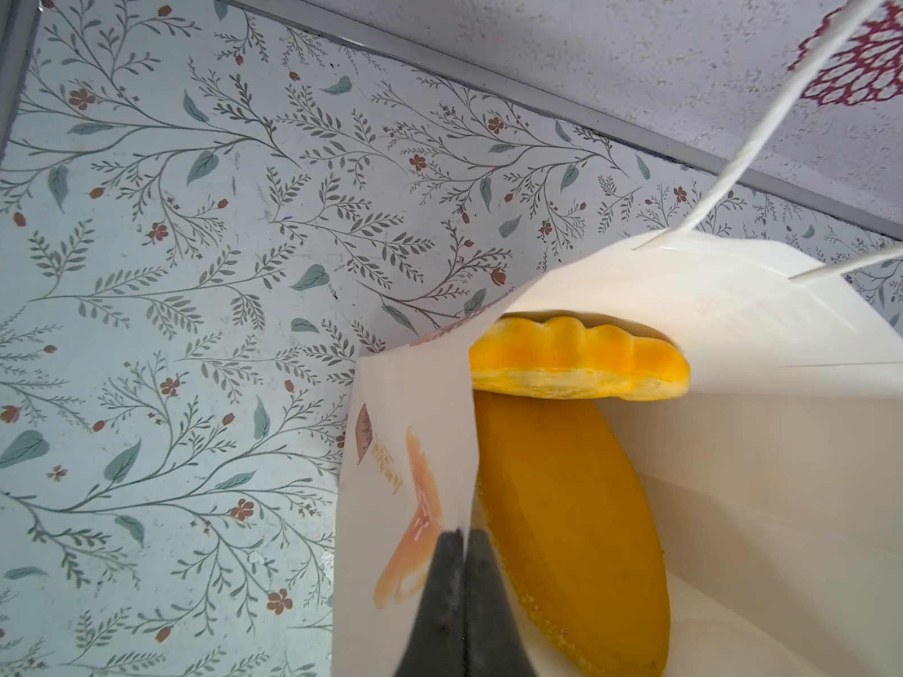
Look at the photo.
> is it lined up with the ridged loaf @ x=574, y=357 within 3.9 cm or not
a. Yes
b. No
b. No
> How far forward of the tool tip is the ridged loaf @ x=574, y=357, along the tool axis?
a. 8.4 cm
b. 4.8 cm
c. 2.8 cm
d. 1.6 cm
a. 8.4 cm
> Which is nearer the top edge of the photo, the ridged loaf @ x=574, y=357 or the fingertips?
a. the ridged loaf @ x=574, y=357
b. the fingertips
a. the ridged loaf @ x=574, y=357
